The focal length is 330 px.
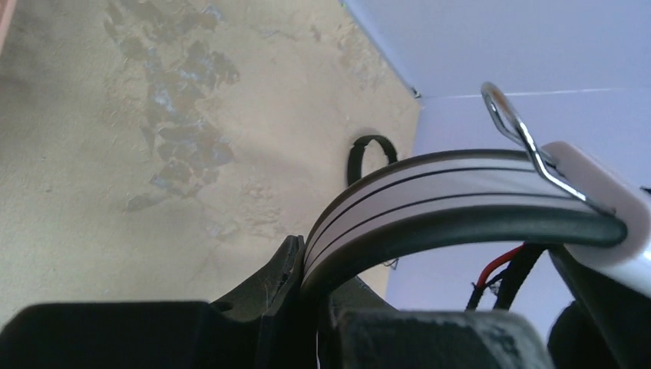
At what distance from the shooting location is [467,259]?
0.677 m

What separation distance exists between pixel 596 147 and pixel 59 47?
0.772 m

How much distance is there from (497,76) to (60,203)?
697mm

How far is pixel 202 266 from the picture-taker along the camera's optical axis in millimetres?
335

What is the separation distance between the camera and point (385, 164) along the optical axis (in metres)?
0.659

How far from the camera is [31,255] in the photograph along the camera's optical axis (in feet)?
0.731

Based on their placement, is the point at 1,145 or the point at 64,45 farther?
the point at 64,45

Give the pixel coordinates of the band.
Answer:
(460,192)

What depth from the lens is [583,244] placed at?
7.0 centimetres

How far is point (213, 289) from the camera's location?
35.0 centimetres

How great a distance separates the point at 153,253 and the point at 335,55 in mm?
357

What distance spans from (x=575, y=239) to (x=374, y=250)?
0.042m

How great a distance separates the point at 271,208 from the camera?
408 millimetres

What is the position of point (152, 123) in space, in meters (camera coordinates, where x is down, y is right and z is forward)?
(-0.055, -0.152, 0.279)

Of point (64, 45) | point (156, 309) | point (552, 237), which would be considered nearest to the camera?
point (156, 309)

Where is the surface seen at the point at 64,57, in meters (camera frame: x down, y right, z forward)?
(-0.090, -0.184, 0.226)

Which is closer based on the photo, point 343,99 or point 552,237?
point 552,237

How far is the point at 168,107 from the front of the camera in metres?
0.288
